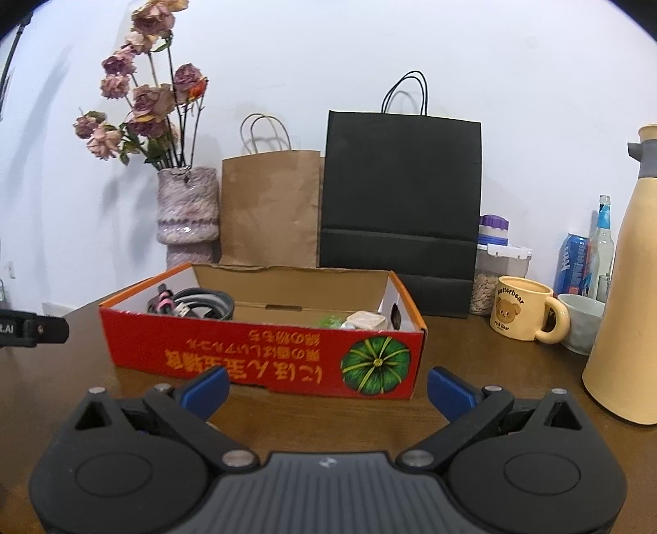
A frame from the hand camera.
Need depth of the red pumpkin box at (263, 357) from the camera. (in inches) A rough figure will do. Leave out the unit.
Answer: 10
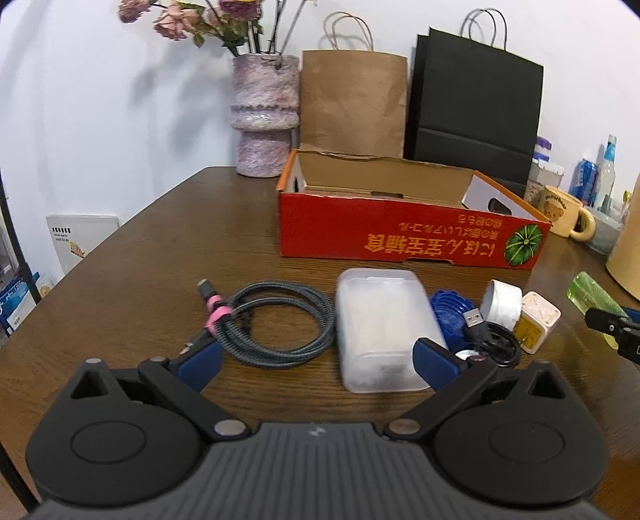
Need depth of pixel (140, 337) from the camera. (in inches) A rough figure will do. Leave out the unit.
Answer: 8
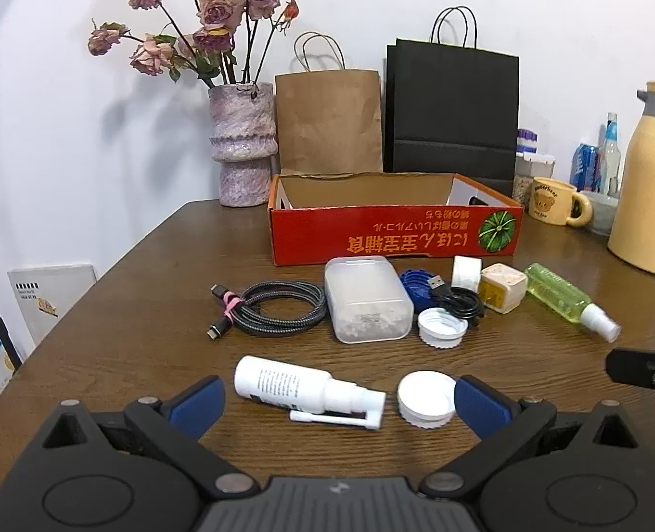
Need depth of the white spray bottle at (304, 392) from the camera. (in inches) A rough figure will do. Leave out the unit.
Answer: 8
